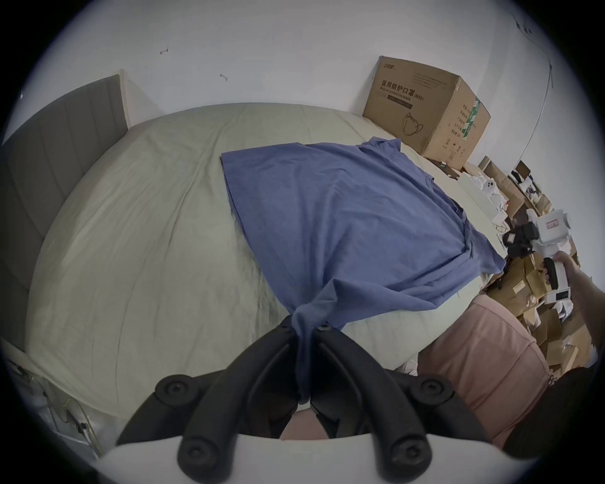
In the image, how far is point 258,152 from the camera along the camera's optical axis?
1.170 feet

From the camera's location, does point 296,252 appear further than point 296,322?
Yes

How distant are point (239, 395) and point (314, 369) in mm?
51

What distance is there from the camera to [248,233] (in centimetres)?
23.0

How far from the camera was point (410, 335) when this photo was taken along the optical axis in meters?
0.184

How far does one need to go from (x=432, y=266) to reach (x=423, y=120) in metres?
0.856

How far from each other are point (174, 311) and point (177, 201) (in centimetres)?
18.4

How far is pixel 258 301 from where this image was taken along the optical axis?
18.3 centimetres

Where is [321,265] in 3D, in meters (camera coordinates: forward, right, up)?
(0.213, 0.023, -0.027)

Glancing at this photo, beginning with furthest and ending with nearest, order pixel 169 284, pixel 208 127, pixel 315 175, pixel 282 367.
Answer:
1. pixel 208 127
2. pixel 315 175
3. pixel 169 284
4. pixel 282 367

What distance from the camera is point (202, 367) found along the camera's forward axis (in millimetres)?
128

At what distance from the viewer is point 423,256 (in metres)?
0.249

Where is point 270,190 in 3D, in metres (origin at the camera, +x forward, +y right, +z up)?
(0.284, -0.054, 0.086)

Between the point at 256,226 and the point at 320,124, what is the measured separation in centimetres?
59.4

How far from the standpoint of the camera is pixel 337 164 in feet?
1.202

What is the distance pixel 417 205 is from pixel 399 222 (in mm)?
115

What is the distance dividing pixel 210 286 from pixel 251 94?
41.44 inches

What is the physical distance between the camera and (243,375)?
0.054 meters

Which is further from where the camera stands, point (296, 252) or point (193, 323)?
point (296, 252)

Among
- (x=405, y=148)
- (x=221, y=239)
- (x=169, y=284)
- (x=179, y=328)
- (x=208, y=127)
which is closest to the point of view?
(x=179, y=328)

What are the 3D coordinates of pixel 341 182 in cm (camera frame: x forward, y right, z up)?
(32.2, 7.2, 11.4)

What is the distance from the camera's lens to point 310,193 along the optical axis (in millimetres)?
290

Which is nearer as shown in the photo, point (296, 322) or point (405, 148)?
point (296, 322)
